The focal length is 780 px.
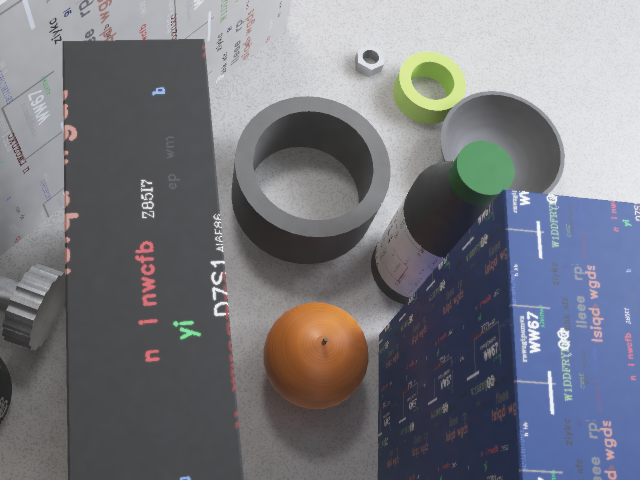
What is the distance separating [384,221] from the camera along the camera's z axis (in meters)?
0.53

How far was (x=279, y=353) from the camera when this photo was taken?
439mm

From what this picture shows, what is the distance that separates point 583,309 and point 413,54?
13.59 inches

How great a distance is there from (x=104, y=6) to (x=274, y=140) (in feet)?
0.54

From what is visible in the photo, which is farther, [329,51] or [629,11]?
[629,11]

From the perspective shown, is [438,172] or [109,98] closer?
[109,98]

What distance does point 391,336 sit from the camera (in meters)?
0.47

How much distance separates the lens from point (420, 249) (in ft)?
1.43

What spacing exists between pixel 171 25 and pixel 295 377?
0.21 metres

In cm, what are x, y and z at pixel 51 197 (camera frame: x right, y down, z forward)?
(-16.6, -2.6, 48.1)

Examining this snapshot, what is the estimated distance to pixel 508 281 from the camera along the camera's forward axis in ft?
0.94

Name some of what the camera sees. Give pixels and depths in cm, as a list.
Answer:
- bottle [438,216]: 41.0 cm

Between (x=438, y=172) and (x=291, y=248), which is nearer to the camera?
(x=438, y=172)

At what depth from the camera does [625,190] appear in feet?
1.88

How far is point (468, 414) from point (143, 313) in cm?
13.6

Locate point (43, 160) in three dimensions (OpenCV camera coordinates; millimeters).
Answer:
(-156, -45, 441)

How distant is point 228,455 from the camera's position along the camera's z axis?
272 millimetres

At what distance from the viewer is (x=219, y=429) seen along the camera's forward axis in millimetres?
275
